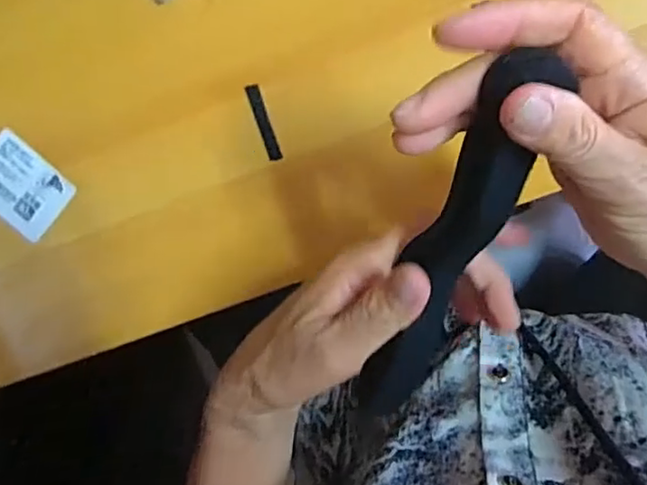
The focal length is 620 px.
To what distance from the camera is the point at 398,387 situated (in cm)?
41.8

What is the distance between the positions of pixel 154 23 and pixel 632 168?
0.989 ft

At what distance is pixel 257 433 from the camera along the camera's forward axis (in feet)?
1.034

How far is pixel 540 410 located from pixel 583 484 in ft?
0.163

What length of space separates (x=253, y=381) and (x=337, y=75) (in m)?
0.189

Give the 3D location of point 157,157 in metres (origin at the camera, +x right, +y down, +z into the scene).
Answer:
(-0.102, -0.054, 0.409)

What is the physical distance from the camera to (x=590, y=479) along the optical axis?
0.903 feet

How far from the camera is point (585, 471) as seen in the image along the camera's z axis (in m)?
0.280

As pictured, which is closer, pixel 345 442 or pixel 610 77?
pixel 610 77

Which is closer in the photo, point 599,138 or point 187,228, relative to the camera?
point 599,138

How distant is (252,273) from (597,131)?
266 mm

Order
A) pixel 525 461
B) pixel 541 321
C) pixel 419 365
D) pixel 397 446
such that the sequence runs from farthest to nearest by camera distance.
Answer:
pixel 419 365 > pixel 541 321 > pixel 397 446 > pixel 525 461

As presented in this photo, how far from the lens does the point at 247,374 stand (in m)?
0.294

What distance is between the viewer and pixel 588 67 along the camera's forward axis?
192 mm

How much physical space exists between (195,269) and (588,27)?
0.302 meters

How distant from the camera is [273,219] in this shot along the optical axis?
39.9 cm

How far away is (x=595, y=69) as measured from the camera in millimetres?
192

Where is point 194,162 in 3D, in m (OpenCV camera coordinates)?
(-0.079, -0.051, 0.403)

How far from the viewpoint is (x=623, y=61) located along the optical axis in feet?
0.624

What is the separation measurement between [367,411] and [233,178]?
0.585ft

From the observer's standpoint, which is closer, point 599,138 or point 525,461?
point 599,138

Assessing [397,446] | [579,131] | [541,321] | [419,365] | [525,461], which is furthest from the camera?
[419,365]

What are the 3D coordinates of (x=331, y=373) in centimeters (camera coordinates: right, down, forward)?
(0.4, 5.5, 26.5)
